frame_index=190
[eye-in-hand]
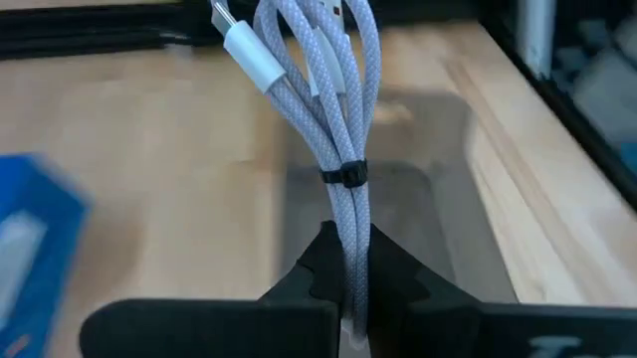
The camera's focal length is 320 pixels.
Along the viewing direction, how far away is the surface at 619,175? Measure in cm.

28.4 cm

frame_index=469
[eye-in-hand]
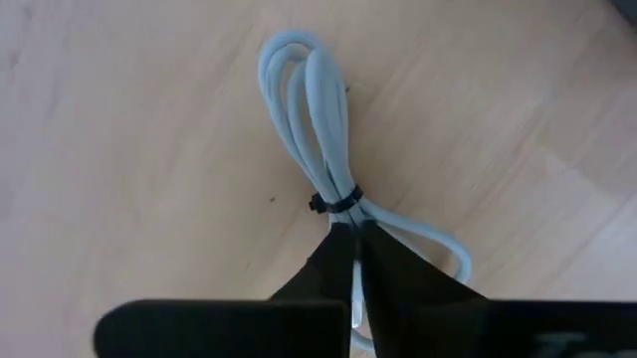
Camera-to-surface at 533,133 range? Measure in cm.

10.1 cm

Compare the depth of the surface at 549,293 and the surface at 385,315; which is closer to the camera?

The surface at 385,315

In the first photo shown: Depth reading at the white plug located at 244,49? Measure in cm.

7.7 cm

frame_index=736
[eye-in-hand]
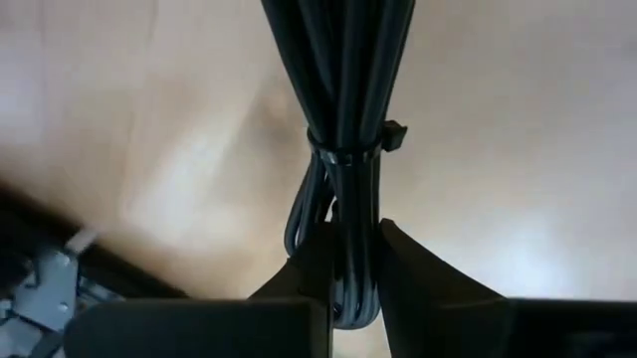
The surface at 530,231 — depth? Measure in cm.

14.7 cm

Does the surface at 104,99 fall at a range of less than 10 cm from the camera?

No

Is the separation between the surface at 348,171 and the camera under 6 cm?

No

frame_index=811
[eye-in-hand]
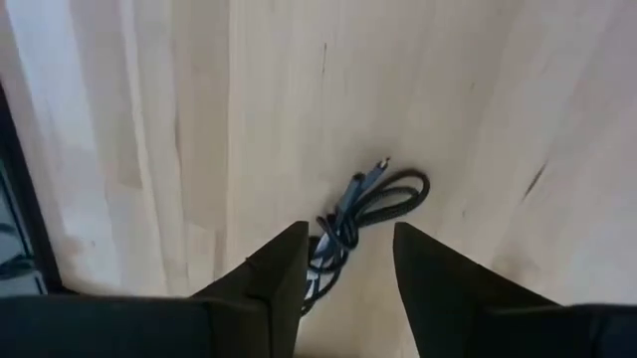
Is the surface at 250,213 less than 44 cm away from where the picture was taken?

Yes

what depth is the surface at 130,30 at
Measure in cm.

25.9 cm

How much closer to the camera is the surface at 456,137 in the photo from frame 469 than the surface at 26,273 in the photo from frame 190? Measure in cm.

10.1 cm

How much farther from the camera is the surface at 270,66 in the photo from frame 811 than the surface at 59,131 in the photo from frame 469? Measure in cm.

12.5 cm

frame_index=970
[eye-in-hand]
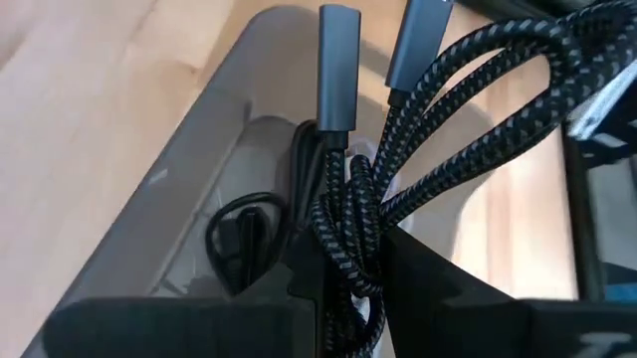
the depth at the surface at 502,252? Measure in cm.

24.1 cm

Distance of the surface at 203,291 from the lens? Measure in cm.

17.1 cm

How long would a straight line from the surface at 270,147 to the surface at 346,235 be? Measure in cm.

13.1 cm

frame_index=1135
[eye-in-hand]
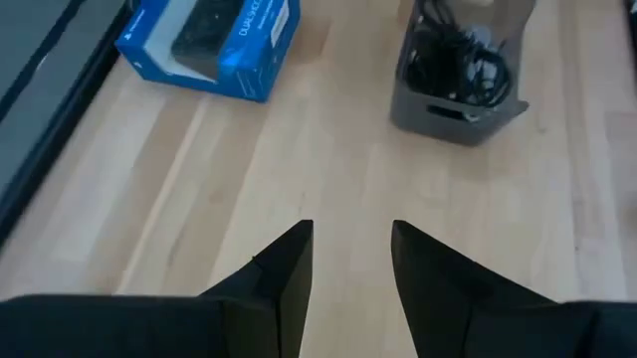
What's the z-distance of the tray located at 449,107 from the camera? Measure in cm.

33.2 cm

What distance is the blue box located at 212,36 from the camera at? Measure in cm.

40.3 cm

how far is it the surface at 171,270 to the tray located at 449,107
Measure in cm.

34.7 cm

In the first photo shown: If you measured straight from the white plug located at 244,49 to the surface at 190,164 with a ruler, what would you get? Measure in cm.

24.3 cm

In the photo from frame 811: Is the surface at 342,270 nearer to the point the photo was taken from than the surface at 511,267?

No

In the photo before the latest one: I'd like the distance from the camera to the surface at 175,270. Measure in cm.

17.1 cm

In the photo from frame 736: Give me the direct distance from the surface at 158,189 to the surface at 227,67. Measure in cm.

9.9 cm

